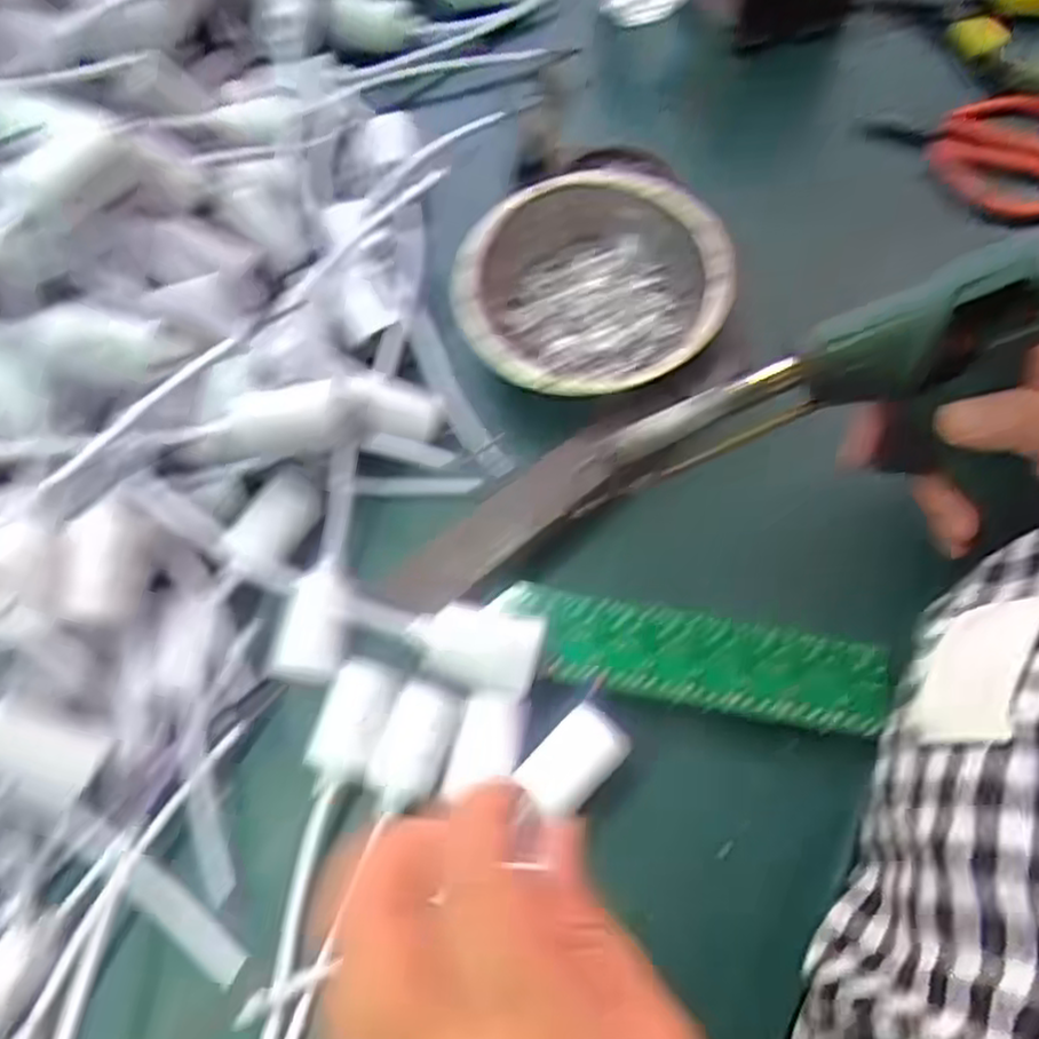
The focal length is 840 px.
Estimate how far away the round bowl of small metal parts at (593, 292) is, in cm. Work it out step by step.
Opposite edges: (450, 277), (736, 277)
Actual span ~ 14.2 cm
Apparent span = 736 - 450 = 286 px
Distance from the camera = focal length * actual span / apparent span = 840 * 14.2 / 286 = 41.7 cm
